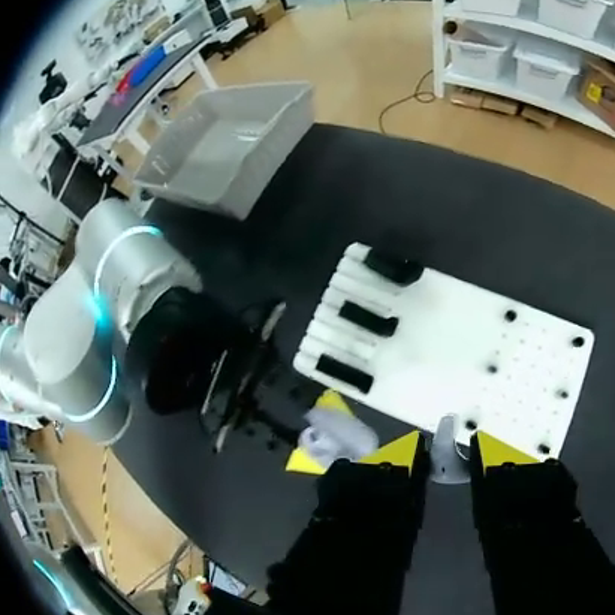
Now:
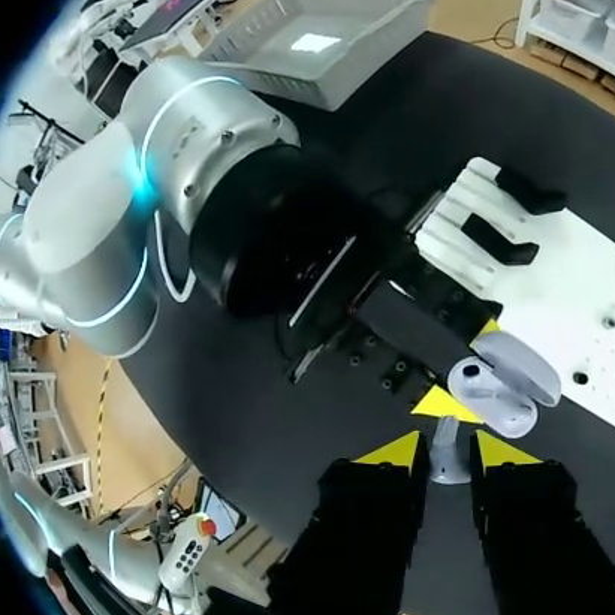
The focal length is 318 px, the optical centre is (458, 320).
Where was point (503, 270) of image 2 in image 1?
[383, 342]
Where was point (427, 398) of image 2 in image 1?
[293, 458]
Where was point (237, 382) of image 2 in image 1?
[201, 460]
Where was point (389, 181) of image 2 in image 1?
[288, 280]
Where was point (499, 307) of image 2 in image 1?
[370, 379]
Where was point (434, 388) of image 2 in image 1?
[295, 450]
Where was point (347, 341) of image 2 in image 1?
[241, 422]
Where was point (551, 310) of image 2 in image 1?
[432, 369]
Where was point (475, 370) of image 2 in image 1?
[315, 435]
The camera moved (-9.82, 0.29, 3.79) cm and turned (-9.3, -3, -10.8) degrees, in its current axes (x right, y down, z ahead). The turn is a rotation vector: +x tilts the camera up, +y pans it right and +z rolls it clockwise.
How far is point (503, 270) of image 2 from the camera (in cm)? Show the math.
Match in image 1: (383, 342)
Lens distortion: small
Without the rotation = (383, 342) rotated by (9.3, 3, 10.8) degrees = (402, 278)
Shift in x = 402 - 503 = -101 px
Pixels from centre = 402 - 458 = -56 px
Depth = (focal length × move right - pixels from centre × move ahead) / shift = (318 × (-9.82) - (-56) × 3.79) / (-101) = (-3122.76 - (-212.24)) / (-101) = -2910.52 / (-101) = 28.8 cm
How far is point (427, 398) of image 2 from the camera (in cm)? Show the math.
Match in image 1: (293, 458)
Lens distortion: too large to triangulate
Depth by eye ≈ 15.7 cm
